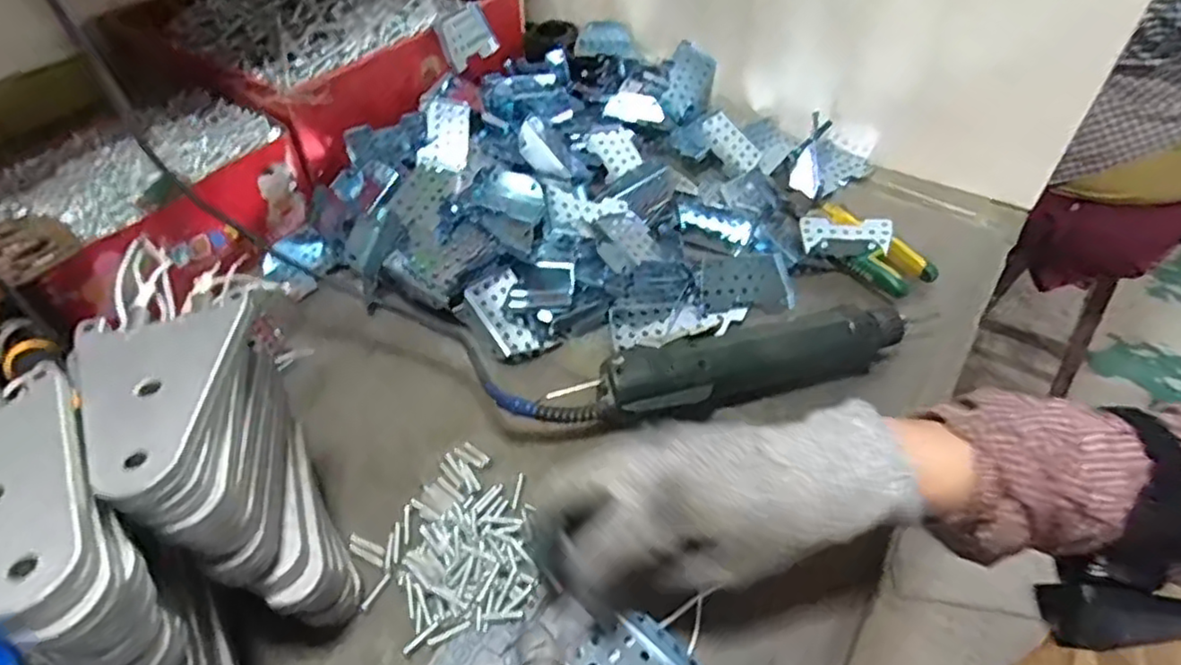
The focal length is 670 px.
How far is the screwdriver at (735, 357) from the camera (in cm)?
44.9
